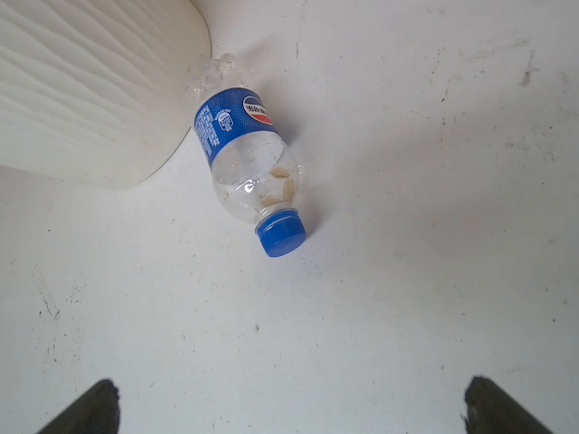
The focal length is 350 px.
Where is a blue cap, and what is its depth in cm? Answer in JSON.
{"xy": [279, 231], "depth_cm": 22.6}
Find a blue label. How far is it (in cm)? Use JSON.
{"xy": [231, 114], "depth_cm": 24.3}
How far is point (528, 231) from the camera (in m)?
0.19
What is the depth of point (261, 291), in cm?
26.3
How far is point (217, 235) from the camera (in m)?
0.30
